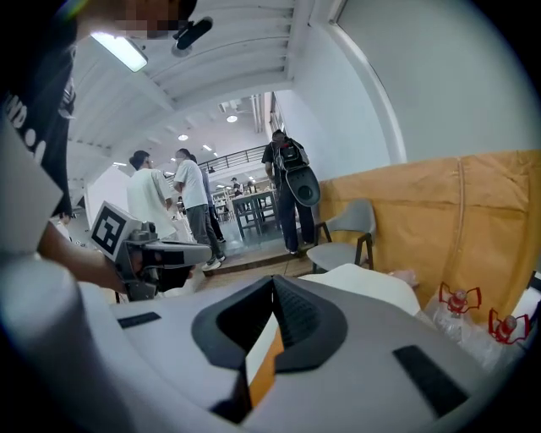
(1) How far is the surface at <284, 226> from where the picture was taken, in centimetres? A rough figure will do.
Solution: Looks like 157 centimetres.
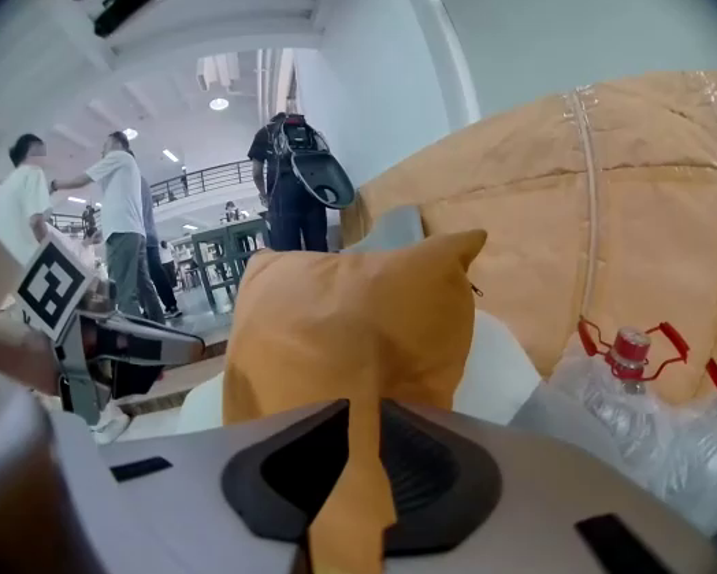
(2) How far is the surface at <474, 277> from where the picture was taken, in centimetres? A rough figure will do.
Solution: Looks like 67 centimetres.
